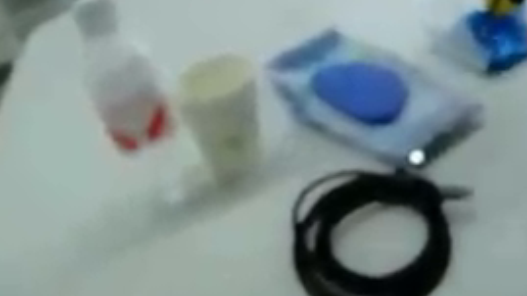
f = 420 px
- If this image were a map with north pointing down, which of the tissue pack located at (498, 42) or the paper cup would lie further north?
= the paper cup
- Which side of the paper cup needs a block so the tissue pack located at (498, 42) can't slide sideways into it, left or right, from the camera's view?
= right
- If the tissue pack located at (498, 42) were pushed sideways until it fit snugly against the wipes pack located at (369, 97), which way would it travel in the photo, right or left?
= left
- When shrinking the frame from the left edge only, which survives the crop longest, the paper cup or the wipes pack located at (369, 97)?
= the wipes pack
